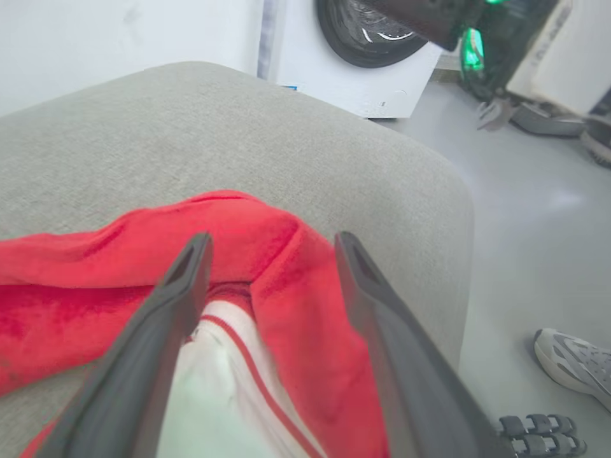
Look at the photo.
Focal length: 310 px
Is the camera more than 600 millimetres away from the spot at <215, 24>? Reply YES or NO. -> YES.
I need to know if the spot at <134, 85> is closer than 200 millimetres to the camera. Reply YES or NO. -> NO.
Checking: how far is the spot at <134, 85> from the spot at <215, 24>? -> 529 millimetres.
